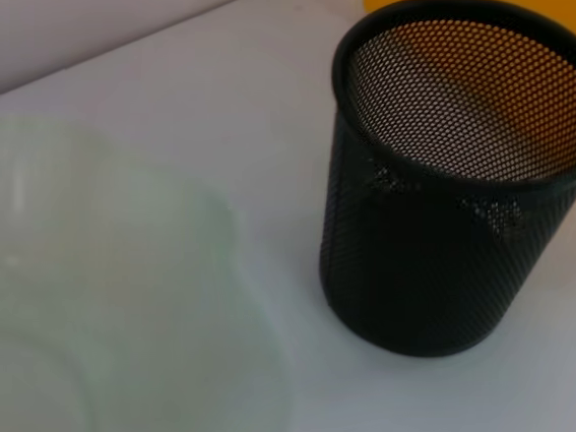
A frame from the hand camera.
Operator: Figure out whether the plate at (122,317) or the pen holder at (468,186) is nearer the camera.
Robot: the pen holder
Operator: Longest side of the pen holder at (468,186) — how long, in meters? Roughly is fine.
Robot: 0.13 m
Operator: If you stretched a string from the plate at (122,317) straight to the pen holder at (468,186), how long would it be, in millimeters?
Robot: 144 mm
